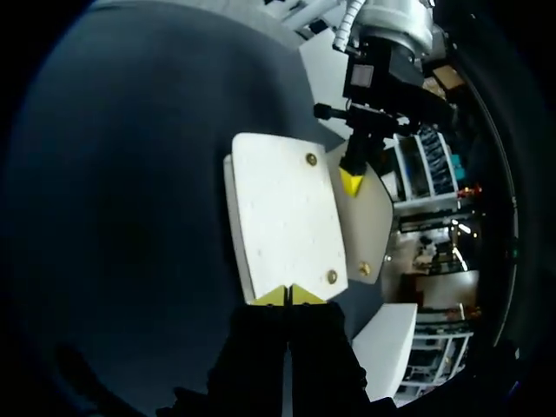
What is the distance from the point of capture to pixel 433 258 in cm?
280.5

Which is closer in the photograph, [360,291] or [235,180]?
[235,180]

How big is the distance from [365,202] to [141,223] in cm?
25.1

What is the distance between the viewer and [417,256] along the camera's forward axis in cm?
310.2

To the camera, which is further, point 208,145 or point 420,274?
point 420,274

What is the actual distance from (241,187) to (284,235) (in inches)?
2.59

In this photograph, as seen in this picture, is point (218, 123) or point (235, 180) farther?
point (218, 123)

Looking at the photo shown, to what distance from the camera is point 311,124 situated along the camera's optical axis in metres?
0.39

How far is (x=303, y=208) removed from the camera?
209 millimetres

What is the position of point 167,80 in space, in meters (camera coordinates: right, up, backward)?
(-0.162, 0.183, -0.158)

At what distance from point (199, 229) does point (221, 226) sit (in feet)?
0.09

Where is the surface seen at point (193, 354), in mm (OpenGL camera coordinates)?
(-105, -156, -142)

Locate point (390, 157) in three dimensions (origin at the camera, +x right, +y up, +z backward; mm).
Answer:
(1540, 863, -2340)

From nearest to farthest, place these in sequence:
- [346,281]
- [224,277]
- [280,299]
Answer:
[280,299]
[224,277]
[346,281]

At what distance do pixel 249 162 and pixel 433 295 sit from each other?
14.064 ft

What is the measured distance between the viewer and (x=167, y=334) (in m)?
0.13

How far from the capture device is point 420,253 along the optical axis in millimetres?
3067

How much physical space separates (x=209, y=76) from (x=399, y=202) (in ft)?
7.88

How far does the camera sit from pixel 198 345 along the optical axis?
15.1 cm

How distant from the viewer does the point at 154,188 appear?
15.1 centimetres

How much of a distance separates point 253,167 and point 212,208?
0.225 ft

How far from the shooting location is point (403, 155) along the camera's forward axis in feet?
7.17

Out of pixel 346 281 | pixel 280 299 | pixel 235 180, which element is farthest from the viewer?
pixel 346 281
